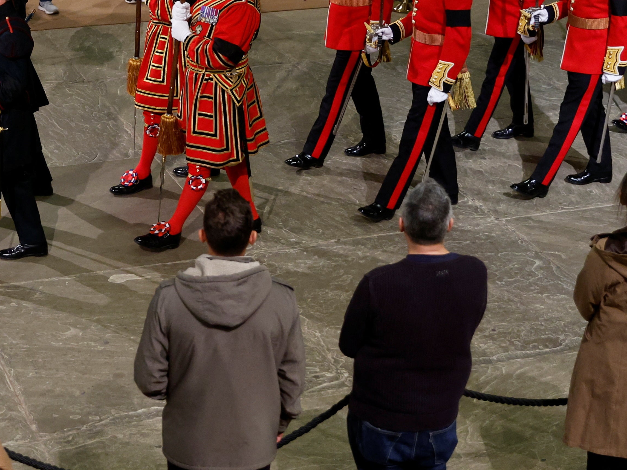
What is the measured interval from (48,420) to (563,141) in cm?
356

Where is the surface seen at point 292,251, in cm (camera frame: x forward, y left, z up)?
(686, 11, -9)

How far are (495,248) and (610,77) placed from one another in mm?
1235

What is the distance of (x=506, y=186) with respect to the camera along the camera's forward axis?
25.5ft

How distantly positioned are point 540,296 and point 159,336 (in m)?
3.21

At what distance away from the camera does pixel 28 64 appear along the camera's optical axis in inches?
247

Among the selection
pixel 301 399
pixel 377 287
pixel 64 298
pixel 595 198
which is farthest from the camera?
pixel 595 198

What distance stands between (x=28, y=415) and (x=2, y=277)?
1.26 m

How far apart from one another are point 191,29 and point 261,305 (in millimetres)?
3146

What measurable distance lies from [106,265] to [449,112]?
2077mm

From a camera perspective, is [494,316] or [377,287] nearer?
[377,287]

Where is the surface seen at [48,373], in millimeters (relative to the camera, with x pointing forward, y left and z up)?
(5701, 1134, -594)

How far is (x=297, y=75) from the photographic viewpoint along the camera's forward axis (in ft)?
30.3

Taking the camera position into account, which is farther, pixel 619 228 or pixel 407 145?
pixel 407 145

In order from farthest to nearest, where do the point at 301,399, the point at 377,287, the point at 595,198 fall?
the point at 595,198 → the point at 301,399 → the point at 377,287

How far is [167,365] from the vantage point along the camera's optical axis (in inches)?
148

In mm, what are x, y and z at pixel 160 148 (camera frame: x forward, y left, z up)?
(6697, 765, 429)

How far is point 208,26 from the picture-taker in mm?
6472

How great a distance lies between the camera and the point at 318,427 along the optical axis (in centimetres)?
547

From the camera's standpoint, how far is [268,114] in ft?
28.3

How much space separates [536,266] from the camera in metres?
6.82

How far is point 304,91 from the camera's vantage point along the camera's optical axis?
29.5ft

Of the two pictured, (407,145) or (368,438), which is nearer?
(368,438)
